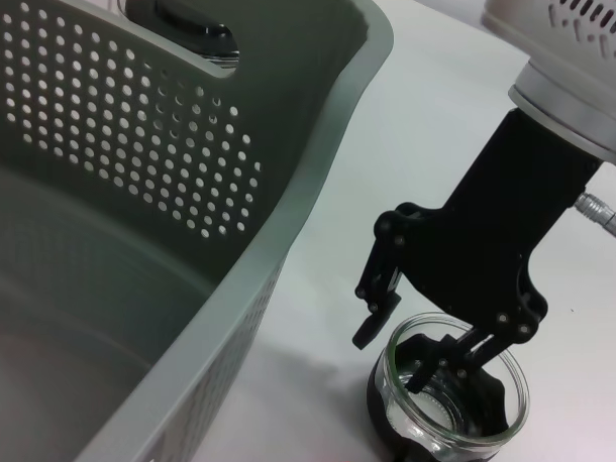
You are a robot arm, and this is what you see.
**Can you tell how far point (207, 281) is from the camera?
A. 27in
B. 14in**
B

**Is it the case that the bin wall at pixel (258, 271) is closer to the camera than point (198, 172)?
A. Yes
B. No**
A

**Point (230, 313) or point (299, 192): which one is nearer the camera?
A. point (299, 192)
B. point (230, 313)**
B

